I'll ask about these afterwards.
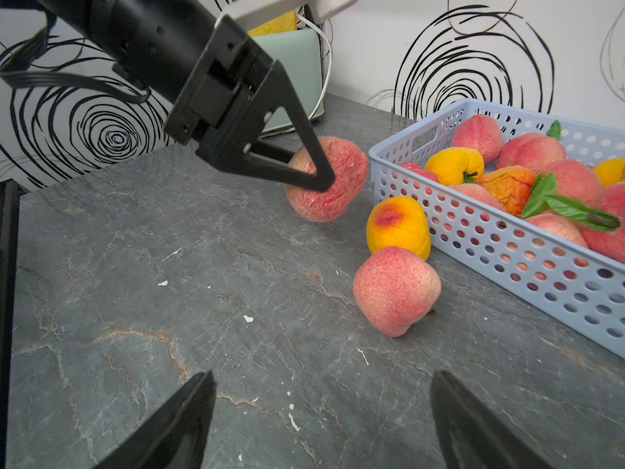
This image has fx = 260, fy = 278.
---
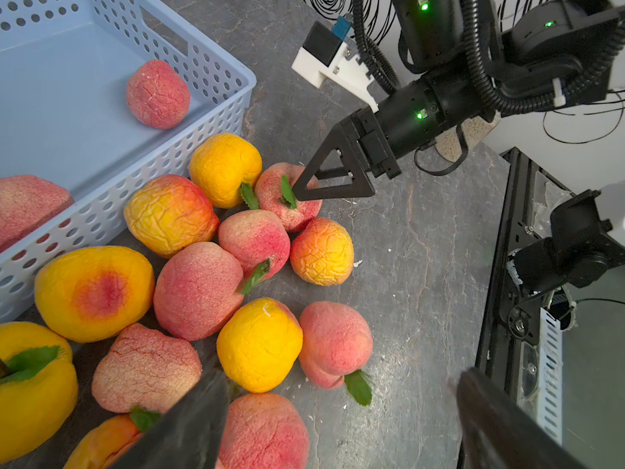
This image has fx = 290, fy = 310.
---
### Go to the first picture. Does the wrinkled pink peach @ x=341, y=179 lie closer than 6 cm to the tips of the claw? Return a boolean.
false

